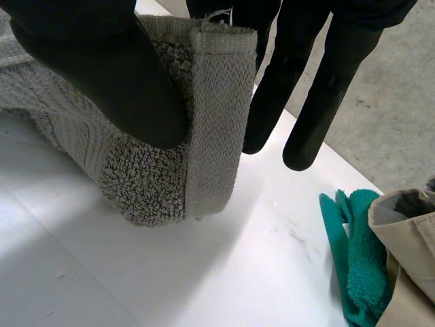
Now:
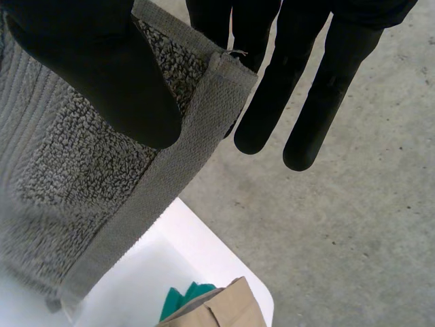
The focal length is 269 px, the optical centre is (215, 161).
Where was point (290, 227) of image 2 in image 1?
out of view
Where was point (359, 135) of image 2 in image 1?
out of view
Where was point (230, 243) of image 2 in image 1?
[347, 155]
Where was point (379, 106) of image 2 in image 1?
out of view
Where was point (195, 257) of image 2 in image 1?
[322, 166]
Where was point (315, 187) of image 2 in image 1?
out of view
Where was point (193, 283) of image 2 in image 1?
[339, 190]
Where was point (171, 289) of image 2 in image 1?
[321, 195]
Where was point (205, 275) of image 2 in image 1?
[342, 185]
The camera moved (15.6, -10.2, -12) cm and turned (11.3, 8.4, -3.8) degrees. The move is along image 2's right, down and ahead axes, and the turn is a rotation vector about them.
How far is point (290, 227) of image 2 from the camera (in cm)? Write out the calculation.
Match in image 1: out of view, so can't triangulate
Estimated depth ≈ 67.2 cm
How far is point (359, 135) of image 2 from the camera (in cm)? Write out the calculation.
Match in image 1: out of view, so can't triangulate
Estimated depth ≈ 60.0 cm
